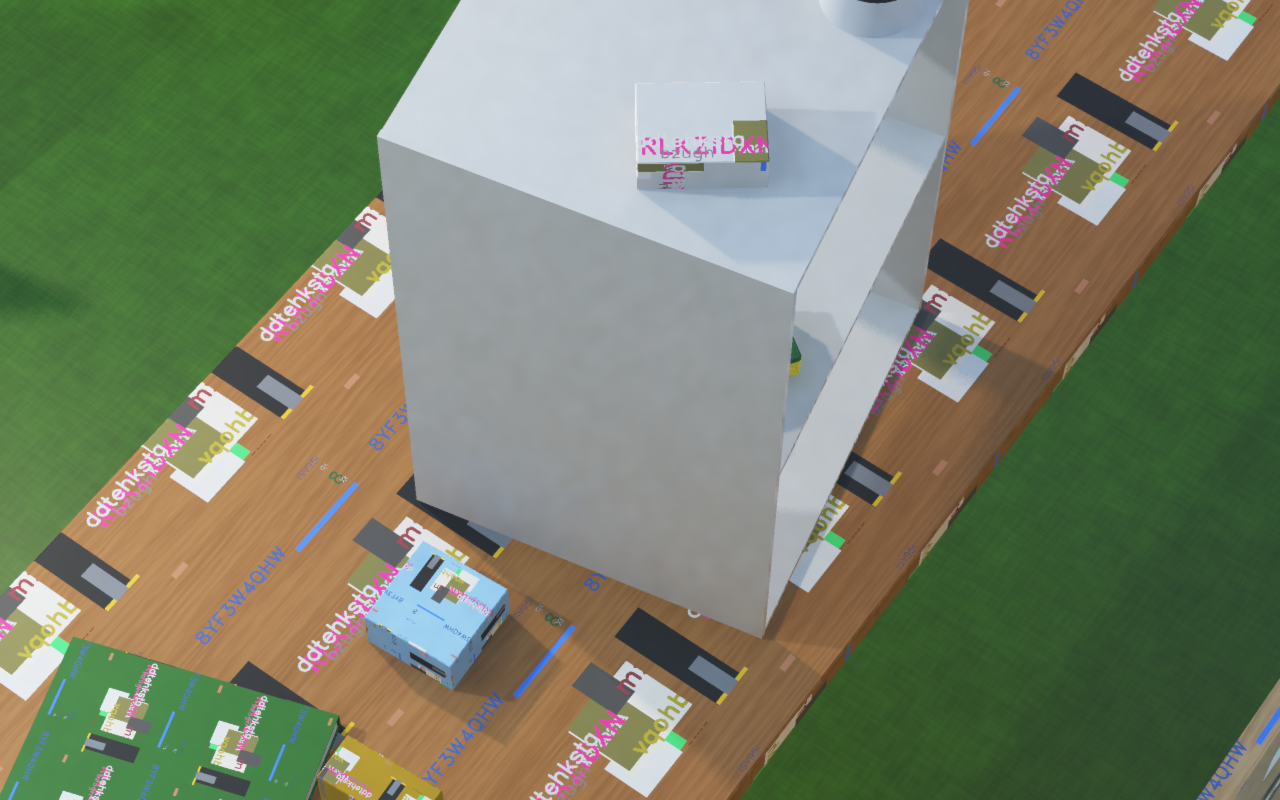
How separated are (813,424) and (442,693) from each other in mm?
399

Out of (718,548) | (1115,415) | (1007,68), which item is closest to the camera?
(718,548)

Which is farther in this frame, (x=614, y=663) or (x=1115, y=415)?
(x=1115, y=415)

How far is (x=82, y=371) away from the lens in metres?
3.697

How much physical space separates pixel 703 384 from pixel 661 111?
22.1cm

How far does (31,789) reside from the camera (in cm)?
245.5

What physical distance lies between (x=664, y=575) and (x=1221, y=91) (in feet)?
2.418

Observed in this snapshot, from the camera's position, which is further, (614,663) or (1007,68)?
(1007,68)

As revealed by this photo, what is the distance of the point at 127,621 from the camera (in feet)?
8.382

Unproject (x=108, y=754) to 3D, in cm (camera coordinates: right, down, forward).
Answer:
(-42.4, 28.3, 247.1)

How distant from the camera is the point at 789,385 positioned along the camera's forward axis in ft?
7.773

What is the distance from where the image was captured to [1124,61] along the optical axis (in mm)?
2862

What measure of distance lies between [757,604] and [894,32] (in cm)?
52.2

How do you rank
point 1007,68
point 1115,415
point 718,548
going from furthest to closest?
point 1115,415 → point 1007,68 → point 718,548

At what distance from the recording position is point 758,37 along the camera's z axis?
7.282 feet

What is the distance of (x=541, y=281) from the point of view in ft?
7.336

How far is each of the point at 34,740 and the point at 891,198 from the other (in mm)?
809

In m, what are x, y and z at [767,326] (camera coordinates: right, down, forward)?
(0.089, -0.051, 2.154)

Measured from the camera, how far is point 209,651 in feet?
8.337

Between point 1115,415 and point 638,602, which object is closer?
point 638,602

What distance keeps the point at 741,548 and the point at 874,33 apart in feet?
1.469

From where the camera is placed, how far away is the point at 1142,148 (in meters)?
2.811

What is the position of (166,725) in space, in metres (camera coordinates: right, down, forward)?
(-0.380, 0.261, 2.484)
